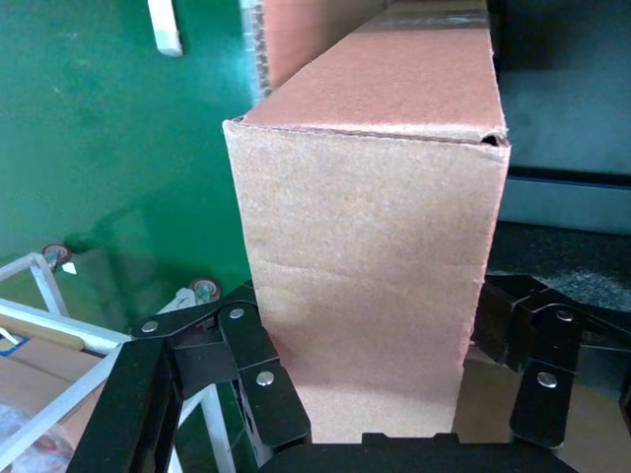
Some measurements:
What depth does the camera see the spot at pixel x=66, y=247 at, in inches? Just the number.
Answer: 70.6
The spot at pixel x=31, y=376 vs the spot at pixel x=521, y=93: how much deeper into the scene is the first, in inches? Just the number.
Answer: 30.3
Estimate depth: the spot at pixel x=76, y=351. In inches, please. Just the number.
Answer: 48.5
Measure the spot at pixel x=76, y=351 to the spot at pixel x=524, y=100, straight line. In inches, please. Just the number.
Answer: 50.3
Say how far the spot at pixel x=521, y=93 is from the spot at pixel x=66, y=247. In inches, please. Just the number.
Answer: 72.6
